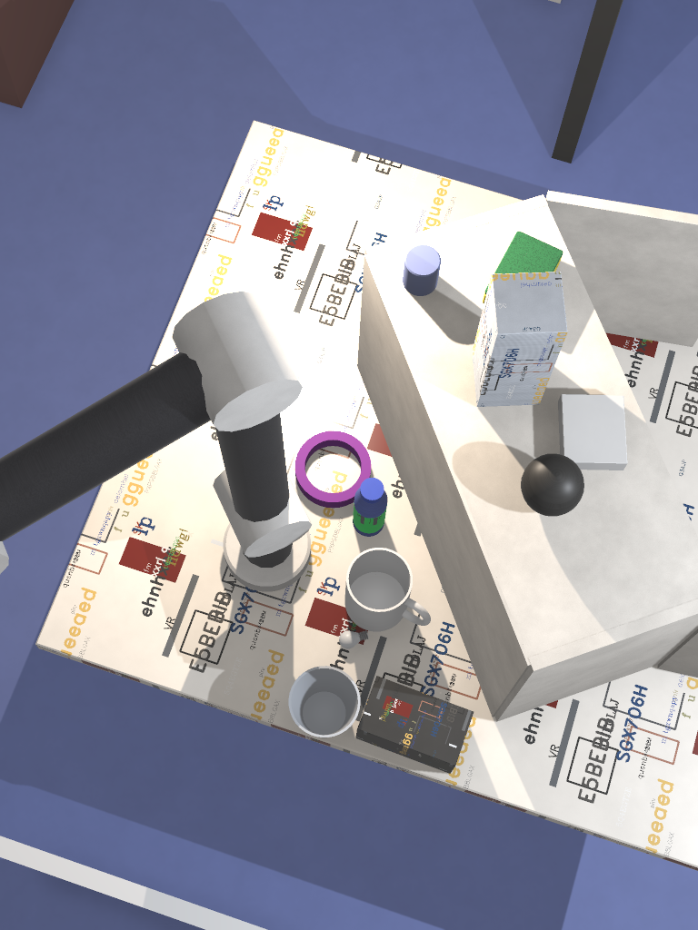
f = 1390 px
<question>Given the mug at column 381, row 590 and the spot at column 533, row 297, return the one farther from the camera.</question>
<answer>The mug at column 381, row 590</answer>
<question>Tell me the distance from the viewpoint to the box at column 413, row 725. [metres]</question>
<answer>1.70 metres</answer>
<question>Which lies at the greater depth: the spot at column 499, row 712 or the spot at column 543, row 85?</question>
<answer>The spot at column 543, row 85</answer>
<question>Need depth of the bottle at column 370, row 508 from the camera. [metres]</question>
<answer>1.76 metres</answer>
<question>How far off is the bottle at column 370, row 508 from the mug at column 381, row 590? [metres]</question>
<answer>0.13 metres</answer>
